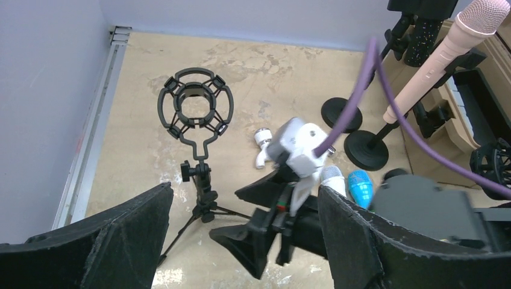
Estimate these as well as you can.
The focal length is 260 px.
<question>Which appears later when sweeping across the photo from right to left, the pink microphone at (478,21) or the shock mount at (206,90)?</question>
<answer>the shock mount</answer>
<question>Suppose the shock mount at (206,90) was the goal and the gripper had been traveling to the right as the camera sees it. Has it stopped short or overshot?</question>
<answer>overshot</answer>
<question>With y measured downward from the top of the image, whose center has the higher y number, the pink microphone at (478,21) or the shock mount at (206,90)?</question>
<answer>the shock mount</answer>
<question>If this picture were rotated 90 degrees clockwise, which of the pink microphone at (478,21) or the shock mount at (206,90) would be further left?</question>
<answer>the shock mount</answer>
